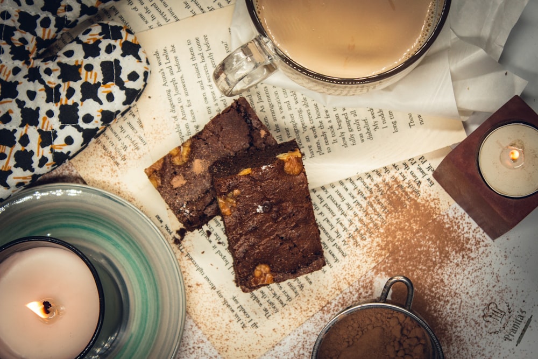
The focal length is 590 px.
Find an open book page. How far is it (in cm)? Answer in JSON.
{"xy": [274, 106], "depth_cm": 32.4}
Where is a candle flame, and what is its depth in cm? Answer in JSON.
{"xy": [45, 310], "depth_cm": 27.4}
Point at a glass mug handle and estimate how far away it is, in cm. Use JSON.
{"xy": [245, 67], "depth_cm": 26.6}
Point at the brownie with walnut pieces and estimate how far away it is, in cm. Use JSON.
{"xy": [268, 216], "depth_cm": 30.1}
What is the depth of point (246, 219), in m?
0.30
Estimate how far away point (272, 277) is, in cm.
30.5
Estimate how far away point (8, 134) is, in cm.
30.4
